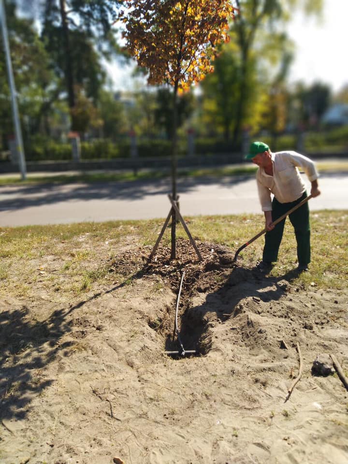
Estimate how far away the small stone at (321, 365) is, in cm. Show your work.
Endpoints: (311, 370), (335, 370)
Actual size ≈ 23.5 cm
Size in pixels = 335 - 311 = 24 px
Focal length ≈ 370 px
Depth = focal length · actual size / size in pixels = 370 · 23.5 / 24 = 362.3 cm
